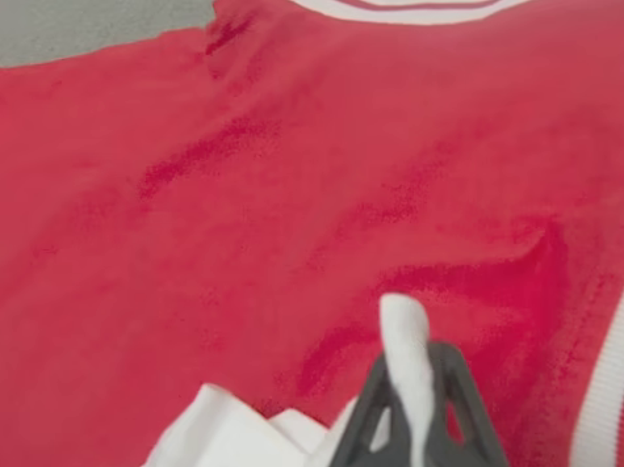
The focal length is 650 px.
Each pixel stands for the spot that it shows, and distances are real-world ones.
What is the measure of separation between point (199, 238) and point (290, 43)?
3.03 inches

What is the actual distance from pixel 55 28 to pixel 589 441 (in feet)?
1.216

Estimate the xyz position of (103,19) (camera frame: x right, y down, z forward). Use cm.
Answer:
(-10.7, -11.1, 36.0)

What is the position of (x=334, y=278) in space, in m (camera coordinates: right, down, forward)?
(0.006, 0.012, 0.165)

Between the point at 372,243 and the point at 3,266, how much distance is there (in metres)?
0.161

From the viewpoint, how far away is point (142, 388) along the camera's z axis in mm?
187

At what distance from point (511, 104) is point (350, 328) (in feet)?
0.234

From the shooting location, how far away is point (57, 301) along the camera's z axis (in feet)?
0.763

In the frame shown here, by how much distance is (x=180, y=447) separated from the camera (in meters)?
0.146

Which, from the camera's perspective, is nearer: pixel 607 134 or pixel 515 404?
pixel 515 404

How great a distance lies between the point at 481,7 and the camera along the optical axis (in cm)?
19.4

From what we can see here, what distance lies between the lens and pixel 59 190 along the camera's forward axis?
0.263m

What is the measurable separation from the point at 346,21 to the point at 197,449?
0.145 m

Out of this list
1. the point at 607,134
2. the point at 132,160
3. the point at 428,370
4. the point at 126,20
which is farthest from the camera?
the point at 126,20

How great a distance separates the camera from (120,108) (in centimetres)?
28.0

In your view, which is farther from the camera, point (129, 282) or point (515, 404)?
point (129, 282)

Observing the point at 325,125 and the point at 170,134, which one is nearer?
the point at 325,125

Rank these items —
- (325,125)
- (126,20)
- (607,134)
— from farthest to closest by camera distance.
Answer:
(126,20), (325,125), (607,134)

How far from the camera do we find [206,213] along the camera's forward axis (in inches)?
8.40

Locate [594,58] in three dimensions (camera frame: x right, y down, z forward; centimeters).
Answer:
(7.2, -4.5, 15.9)

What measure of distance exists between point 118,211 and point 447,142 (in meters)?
0.124

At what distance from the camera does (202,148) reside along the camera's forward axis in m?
0.228

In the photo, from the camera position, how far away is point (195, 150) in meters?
0.228
